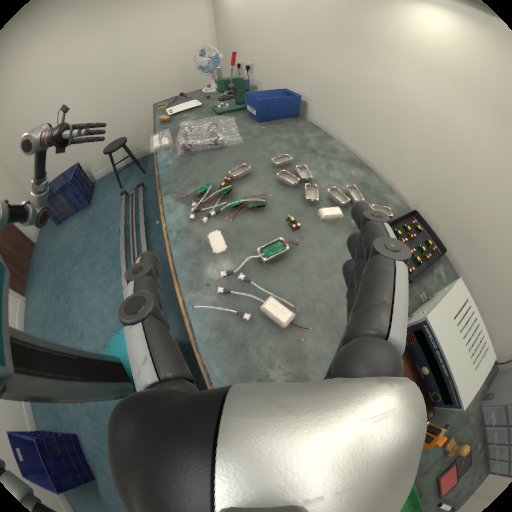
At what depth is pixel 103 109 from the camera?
4.525 ft

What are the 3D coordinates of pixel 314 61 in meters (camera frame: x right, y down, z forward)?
(0.259, -0.862, 0.594)

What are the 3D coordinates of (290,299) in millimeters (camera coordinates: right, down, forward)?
(73, 92, 422)

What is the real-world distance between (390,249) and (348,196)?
0.580m

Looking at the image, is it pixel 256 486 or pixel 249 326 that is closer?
pixel 256 486

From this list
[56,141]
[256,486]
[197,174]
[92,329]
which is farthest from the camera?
[92,329]

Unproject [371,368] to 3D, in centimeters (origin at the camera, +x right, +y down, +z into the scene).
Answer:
(2.5, 2.4, 3.4)

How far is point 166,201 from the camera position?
58.4 centimetres

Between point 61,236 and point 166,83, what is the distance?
2.036m

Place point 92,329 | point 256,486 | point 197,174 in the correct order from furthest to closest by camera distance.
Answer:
1. point 92,329
2. point 197,174
3. point 256,486

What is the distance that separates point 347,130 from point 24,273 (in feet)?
10.466

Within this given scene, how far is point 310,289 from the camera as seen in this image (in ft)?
1.415

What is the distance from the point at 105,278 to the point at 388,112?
75.86 inches

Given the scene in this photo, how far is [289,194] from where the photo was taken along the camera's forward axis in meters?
0.574

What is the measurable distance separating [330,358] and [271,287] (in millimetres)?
196

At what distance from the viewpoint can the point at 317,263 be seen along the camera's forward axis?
0.461 metres

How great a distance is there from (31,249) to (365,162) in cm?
336.3

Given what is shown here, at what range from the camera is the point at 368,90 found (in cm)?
47.6

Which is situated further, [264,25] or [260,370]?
[264,25]

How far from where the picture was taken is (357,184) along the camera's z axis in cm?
59.7

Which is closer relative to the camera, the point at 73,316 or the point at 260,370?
the point at 260,370

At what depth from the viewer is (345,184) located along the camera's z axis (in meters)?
0.596

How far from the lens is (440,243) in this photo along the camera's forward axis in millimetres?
449
